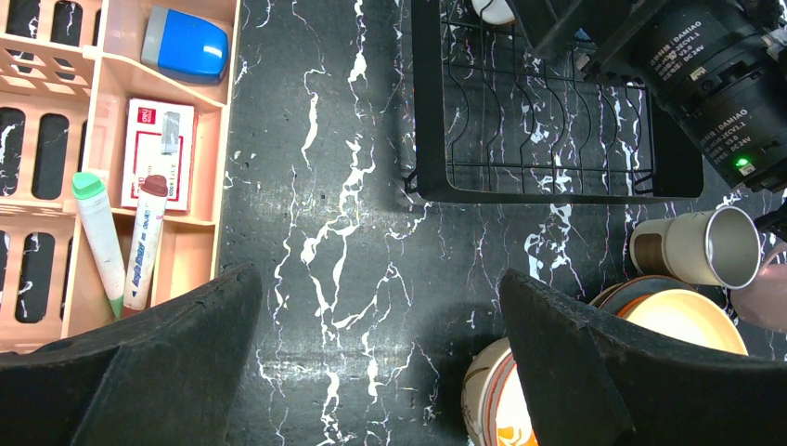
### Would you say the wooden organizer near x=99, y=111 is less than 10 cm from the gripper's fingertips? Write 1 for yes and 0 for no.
0

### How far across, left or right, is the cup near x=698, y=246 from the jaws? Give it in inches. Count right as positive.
11.4

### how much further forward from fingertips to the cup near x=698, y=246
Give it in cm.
13.7

